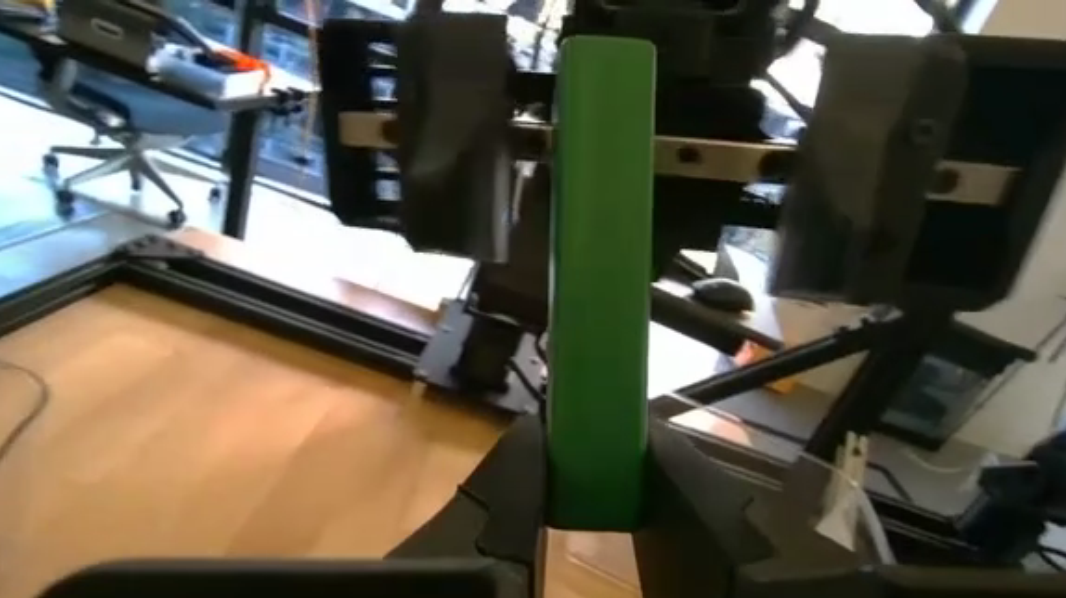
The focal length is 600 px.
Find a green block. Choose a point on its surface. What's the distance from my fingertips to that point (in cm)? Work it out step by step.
Where the fingertips would meet: pixel (592, 444), depth: about 11.0 cm
Green block: pixel (597, 472), depth: about 9.1 cm
Ahead = object depth - fingertip depth = 9.1 - 11.0 = -1.9 cm
Right of the fingertips: about -0.1 cm
Down from the fingertips: about 0.1 cm
Total distance = sqrt(ahead^2 + right^2 + down^2) = sqrt((-1.9)^2 + (-0.1)^2 + 0.1^2) = 1.9 cm
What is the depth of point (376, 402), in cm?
56.5
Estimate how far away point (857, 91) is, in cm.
14.2
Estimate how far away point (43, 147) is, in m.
2.955
